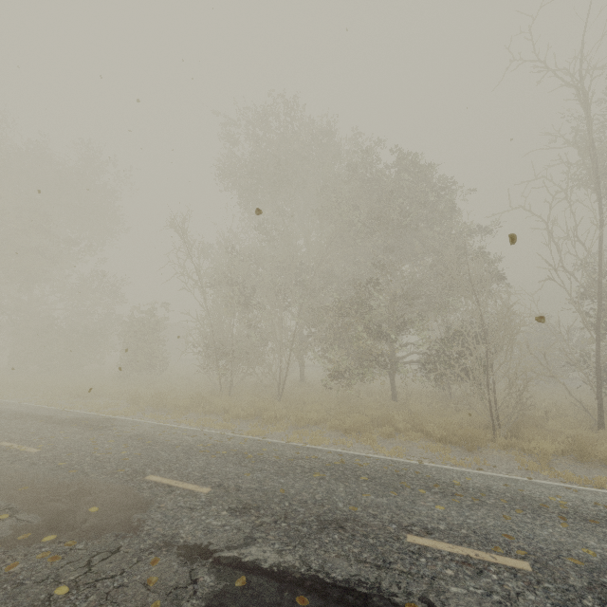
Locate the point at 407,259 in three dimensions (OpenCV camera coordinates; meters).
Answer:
(5.72, -2.43, 16.72)

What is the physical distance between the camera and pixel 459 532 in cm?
460

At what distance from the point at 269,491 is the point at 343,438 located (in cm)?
433

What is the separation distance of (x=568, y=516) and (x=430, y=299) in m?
12.1

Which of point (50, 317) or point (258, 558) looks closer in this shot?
point (258, 558)

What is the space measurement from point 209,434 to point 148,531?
16.7ft

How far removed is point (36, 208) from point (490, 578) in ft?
91.0

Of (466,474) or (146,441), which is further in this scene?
(146,441)

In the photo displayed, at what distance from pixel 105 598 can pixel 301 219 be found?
20992 mm

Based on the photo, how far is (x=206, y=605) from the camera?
324cm

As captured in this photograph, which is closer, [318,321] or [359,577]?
[359,577]

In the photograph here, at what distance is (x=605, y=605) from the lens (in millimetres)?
3344

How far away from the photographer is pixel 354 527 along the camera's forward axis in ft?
15.2

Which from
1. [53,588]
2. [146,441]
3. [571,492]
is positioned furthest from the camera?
[146,441]

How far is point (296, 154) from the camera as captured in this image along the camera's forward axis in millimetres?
18484

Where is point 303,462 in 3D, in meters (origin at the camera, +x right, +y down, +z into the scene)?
(0.01, 3.82, 7.29)

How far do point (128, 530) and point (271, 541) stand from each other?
2112 mm

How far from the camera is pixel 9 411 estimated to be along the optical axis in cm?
1144

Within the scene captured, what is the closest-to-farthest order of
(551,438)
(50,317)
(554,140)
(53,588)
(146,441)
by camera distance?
(53,588) → (146,441) → (551,438) → (554,140) → (50,317)

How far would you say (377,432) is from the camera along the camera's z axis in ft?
35.8

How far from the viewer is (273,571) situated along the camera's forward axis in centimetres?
372

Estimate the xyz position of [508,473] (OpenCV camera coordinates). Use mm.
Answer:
(5106, 4233, 7547)

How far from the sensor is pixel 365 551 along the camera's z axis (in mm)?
4113
